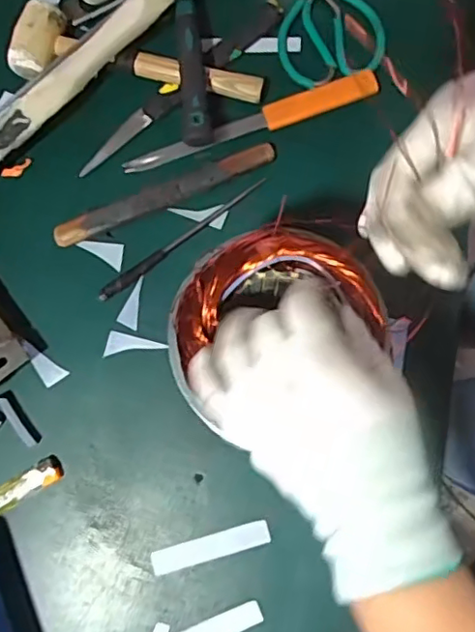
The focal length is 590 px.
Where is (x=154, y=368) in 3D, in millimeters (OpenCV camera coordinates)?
(-83, 52, 589)

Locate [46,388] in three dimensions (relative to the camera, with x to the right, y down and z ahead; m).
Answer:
(-0.185, 0.070, 0.579)

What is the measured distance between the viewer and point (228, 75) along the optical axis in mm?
586

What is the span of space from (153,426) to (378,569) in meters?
0.34

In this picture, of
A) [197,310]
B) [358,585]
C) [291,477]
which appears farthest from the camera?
[197,310]

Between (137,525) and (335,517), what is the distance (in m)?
0.32

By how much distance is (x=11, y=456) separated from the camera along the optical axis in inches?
22.25

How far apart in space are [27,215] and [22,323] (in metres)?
0.11

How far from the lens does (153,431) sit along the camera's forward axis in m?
0.59

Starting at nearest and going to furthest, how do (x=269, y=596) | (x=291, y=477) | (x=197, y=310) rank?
1. (x=291, y=477)
2. (x=197, y=310)
3. (x=269, y=596)

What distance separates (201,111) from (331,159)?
0.14 m

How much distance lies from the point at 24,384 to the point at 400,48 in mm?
520

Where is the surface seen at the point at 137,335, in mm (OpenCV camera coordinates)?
(-99, 19, 588)

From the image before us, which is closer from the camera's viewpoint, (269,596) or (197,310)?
(197,310)

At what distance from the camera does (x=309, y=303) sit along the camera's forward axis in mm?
324

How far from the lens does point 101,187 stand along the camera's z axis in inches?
23.60

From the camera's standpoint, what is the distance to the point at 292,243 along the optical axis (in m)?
0.39

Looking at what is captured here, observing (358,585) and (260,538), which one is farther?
(260,538)

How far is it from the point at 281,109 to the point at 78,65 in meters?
0.21

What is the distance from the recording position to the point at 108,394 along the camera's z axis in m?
0.59

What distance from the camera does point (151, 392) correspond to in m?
0.59

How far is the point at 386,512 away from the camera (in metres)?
0.29

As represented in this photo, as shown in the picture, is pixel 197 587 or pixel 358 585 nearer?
pixel 358 585
